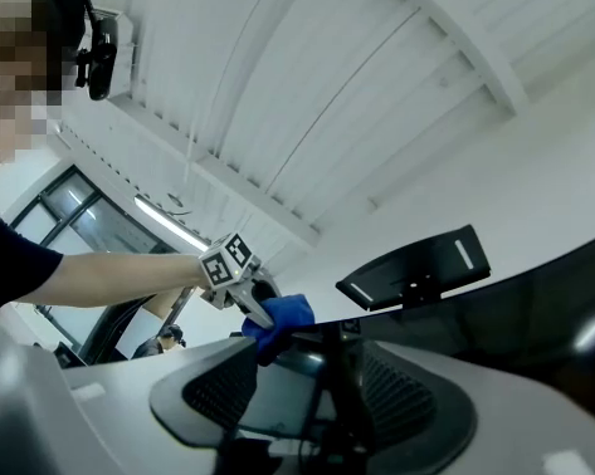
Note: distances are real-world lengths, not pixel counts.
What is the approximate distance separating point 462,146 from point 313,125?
0.930 metres

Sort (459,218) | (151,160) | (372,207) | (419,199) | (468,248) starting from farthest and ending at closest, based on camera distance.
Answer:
(151,160), (372,207), (419,199), (459,218), (468,248)

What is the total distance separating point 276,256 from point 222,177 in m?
1.199

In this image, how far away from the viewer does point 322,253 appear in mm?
1646

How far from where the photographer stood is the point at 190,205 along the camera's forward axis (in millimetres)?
2315

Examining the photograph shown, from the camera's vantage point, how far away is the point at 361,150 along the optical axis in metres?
1.183

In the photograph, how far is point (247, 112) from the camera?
4.105 ft

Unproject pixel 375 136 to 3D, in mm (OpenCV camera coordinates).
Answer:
(483, -651, 1084)

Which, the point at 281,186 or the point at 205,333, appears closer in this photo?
the point at 281,186

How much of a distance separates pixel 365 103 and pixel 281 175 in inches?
33.00

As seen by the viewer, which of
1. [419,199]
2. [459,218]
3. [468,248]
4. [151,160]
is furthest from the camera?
[151,160]

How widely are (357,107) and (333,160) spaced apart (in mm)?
395

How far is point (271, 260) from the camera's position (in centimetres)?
253.5

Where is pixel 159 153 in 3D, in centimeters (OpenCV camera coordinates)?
(-156.4, -95.4, 184.3)

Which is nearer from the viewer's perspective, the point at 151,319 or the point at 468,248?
the point at 468,248

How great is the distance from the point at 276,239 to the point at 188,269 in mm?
1859

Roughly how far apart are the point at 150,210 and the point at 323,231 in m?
1.863

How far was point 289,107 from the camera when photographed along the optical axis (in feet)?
3.742

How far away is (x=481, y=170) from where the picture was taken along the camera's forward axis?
646 millimetres

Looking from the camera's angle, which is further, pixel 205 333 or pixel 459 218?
pixel 205 333

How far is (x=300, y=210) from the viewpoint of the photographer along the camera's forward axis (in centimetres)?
176.1

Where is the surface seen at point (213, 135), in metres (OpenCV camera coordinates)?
(-0.720, -0.871, 1.473)

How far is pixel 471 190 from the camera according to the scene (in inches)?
25.91
